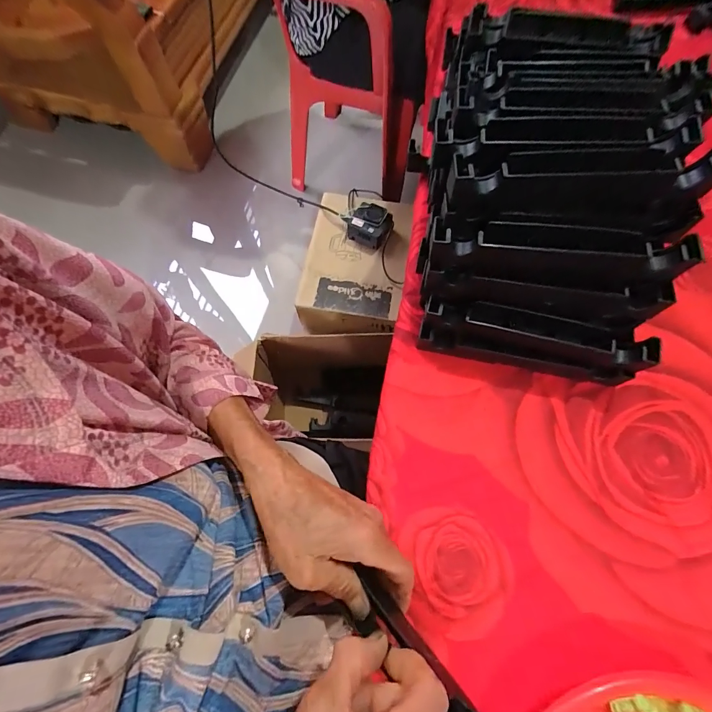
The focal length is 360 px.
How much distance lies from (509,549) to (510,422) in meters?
0.11

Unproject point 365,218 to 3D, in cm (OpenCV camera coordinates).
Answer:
(2.0, -30.3, 78.8)

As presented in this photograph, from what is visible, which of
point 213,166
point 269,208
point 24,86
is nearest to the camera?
point 24,86

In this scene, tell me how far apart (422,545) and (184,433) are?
21.3cm

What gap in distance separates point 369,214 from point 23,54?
2.918 feet

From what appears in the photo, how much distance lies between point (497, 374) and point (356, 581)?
0.23 metres

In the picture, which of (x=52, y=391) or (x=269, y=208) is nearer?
(x=52, y=391)

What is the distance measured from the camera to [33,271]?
0.612 ft

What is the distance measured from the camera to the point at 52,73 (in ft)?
2.85

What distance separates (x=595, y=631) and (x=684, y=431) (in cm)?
19.9

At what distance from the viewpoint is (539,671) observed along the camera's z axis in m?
0.27

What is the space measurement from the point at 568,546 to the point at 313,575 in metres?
0.22

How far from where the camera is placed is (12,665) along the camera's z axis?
0.466 ft

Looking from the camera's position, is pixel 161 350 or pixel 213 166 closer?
pixel 161 350

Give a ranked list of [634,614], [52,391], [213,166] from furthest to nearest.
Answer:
1. [213,166]
2. [634,614]
3. [52,391]

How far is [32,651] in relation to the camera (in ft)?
0.49

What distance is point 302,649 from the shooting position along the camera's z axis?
10.34 inches

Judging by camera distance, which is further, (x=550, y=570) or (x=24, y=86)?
(x=24, y=86)

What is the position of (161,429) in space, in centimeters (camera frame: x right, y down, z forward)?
(-13.4, 5.1, 24.7)

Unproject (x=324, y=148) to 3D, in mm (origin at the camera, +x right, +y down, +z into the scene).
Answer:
(-118, -782, 1352)

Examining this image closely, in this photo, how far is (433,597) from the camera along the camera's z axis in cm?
28.6

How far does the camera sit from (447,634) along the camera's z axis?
0.28m

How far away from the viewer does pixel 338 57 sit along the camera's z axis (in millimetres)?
887
